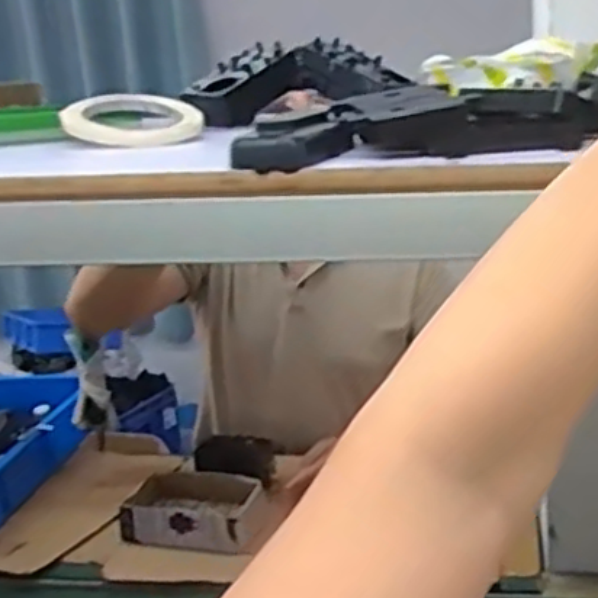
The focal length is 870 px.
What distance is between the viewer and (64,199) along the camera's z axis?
55.8 cm

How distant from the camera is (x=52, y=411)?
5.128ft

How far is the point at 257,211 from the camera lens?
0.532m

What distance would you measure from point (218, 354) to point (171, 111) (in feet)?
2.378

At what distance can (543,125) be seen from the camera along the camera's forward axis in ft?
1.788

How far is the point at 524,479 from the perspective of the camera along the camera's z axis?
30.5 cm

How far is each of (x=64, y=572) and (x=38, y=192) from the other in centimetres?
82.9

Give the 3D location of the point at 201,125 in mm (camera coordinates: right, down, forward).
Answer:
(-77, -142, 732)

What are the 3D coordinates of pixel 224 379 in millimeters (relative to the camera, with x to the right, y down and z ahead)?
(-120, 135, 1477)

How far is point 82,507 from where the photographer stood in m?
1.360

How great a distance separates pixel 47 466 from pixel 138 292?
0.322 meters

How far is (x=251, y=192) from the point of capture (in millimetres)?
524

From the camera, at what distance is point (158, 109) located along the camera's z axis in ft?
2.545

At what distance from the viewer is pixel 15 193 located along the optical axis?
1.853 ft

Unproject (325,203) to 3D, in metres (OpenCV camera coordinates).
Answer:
(0.018, -0.057, 0.522)
